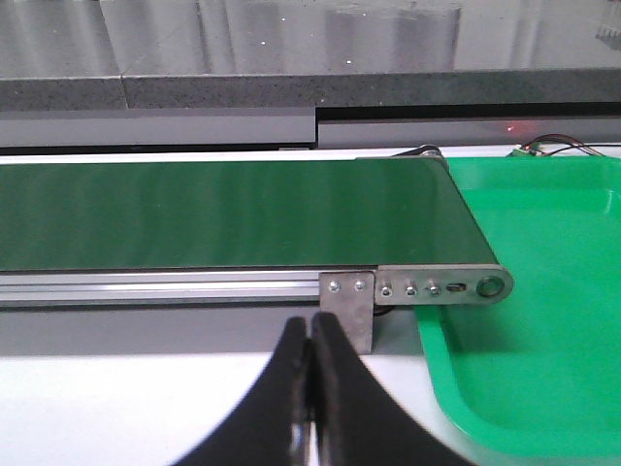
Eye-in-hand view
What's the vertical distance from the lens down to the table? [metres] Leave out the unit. 0.249
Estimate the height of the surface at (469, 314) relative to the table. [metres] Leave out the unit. 0.000
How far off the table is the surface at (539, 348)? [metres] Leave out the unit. 0.000
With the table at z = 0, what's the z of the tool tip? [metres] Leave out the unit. 0.159
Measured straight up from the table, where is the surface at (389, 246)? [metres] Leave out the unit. 0.070
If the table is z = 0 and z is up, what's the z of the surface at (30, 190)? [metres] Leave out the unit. 0.069
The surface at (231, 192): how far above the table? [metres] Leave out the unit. 0.069
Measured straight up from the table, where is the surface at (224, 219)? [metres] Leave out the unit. 0.070
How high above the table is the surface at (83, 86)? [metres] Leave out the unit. 0.088
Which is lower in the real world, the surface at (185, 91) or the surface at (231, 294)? surface at (231, 294)
